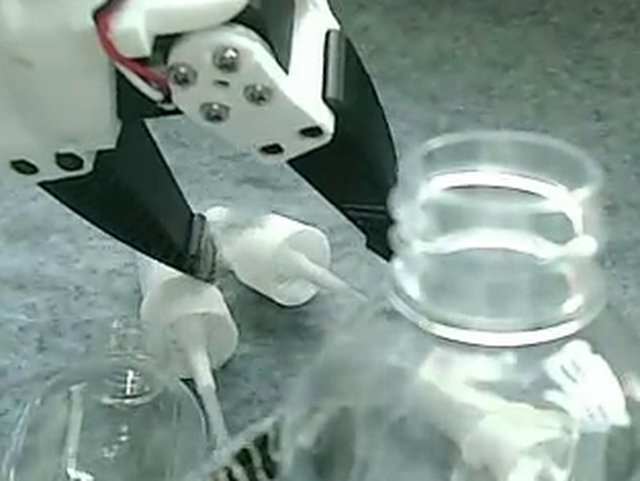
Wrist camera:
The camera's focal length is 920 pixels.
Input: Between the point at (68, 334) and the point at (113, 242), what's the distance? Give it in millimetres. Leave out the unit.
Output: 36
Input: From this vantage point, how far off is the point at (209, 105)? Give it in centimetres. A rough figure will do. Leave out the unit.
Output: 19
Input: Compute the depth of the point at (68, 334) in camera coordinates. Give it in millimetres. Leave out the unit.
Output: 272
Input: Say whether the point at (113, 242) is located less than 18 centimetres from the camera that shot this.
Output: nope
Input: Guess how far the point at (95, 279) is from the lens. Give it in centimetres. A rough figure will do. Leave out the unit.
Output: 29
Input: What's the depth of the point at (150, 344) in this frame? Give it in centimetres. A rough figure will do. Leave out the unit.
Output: 26
